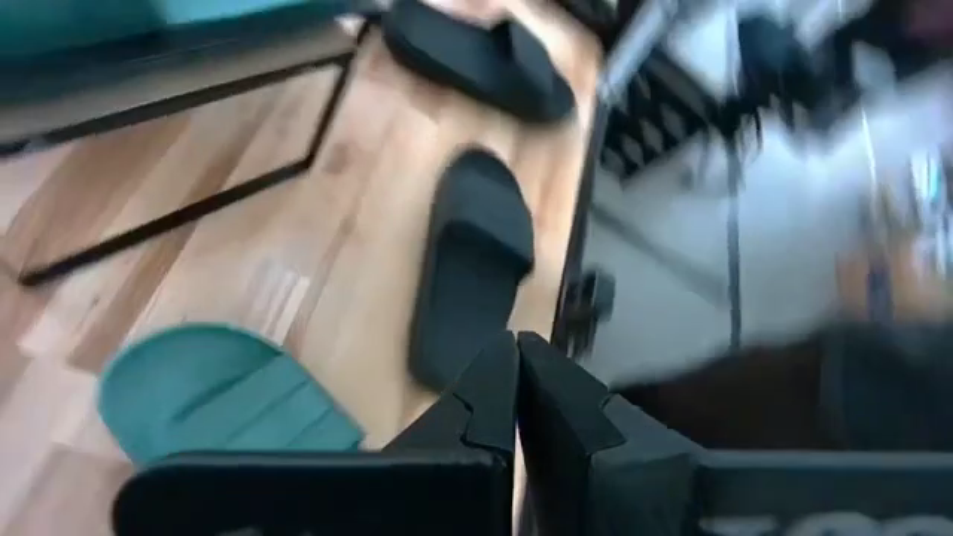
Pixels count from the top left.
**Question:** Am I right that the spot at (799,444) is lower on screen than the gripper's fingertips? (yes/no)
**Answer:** yes

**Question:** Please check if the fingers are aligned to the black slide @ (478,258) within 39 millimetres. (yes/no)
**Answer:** no

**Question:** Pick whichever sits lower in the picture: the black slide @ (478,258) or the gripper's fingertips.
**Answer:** the gripper's fingertips

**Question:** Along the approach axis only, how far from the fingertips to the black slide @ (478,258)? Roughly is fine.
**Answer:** 283 millimetres

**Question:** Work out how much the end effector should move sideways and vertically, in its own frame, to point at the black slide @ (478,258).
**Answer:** 12 millimetres to the left, 70 millimetres down

